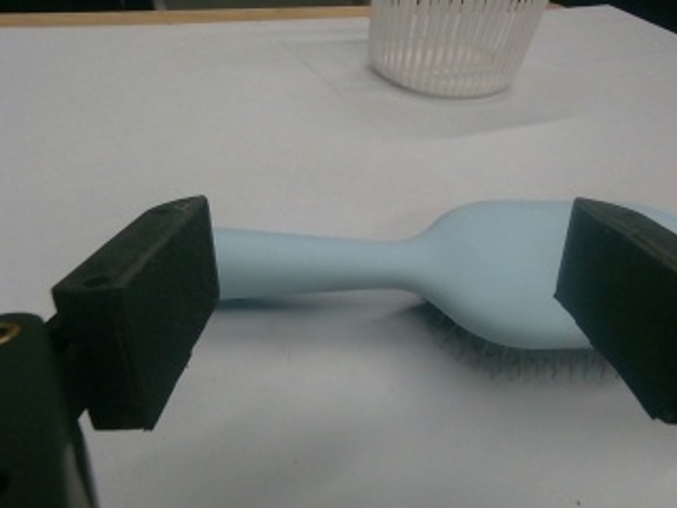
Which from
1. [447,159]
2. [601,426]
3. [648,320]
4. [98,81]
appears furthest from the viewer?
[98,81]

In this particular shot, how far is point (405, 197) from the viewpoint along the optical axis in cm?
24.4

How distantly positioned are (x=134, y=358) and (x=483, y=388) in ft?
0.418

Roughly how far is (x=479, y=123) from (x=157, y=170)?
214mm

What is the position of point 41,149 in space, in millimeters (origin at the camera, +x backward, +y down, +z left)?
(-239, -53, 150)

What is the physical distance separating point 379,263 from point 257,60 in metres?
0.260

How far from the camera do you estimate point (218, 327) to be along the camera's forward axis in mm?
171

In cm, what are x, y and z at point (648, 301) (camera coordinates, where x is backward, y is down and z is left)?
(-7.7, 0.8, -5.4)

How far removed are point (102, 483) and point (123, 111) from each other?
219 millimetres

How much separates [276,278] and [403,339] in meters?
0.054

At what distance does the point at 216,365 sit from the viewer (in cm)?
15.9

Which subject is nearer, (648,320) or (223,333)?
(648,320)

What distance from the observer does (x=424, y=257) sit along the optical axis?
16.4 centimetres

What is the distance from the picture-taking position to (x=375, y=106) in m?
0.320

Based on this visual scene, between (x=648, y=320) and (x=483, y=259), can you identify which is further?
(x=483, y=259)

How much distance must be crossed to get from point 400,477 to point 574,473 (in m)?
0.057

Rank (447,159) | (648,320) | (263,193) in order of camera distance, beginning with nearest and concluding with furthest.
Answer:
(648,320) → (263,193) → (447,159)

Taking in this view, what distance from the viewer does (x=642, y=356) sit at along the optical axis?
7.8 cm

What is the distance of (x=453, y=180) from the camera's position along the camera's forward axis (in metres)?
0.261

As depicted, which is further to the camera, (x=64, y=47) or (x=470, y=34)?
(x=64, y=47)

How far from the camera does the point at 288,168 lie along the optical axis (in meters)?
0.252

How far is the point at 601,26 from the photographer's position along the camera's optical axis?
576mm

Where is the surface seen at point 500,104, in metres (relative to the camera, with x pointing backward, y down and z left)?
(-0.348, -0.116, -0.126)
